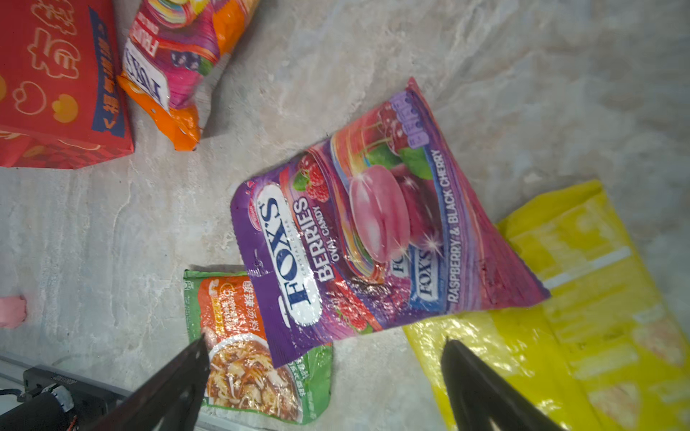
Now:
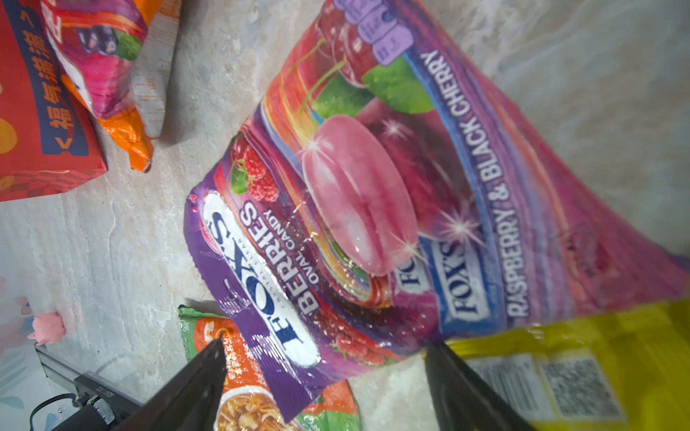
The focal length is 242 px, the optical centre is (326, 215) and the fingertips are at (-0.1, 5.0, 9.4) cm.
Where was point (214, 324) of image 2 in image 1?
[219, 281]
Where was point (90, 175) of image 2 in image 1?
[115, 154]
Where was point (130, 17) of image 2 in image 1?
[212, 51]
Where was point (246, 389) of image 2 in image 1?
[240, 337]
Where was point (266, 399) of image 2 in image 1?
[258, 346]
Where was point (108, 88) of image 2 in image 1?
[185, 90]
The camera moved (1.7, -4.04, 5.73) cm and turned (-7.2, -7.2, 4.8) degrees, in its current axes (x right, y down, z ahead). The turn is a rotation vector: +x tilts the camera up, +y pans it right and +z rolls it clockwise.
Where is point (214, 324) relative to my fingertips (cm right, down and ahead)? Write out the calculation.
Same point in image 1: (219, 281)
Lens distortion: small
Without the rotation = (219, 281) rotated by (7.2, 7.2, -4.8) degrees = (260, 254)
Parallax in y = 254 − 324 = -70 px
Pixels from centre = 254 − 215 = 39 px
Depth = (focal length × move down − pixels from centre × move ahead) / parallax = (242 × (-4.04) − 39 × 5.73) / (-70) = (-977.68 − 223.47) / (-70) = -1201.15 / (-70) = 17.2 cm
Right of the camera ≈ -7.9 cm
Down from the camera ≈ 7.2 cm
Offset = (right, down, depth) − fingertips = (-7.9, 7.2, 17.2) − (-0.1, 5.0, 9.4) = (-7.8, 2.2, 7.8) cm
Between the fingers? no
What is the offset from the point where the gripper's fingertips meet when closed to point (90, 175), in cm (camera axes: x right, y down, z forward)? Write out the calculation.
Same point in image 1: (115, 154)
Lens distortion: small
Without the rotation = (115, 154) rotated by (7.2, 7.2, -4.8) degrees = (153, 144)
Parallax in x = 153 − 90 = 63 px
Pixels from centre = 153 − 326 = -173 px
Depth = (focal length × move right − pixels from centre × move ahead) / parallax = (242 × 1.7 − (-173) × 5.73) / 63 = (411.4 − (-991.29)) / 63 = 1402.69 / 63 = 22.3 cm
Right of the camera ≈ -21.7 cm
Down from the camera ≈ -3.5 cm
Offset = (right, down, depth) − fingertips = (-21.7, -3.5, 22.3) − (-0.1, 5.0, 9.4) = (-21.6, -8.5, 12.9) cm
Between the fingers? no
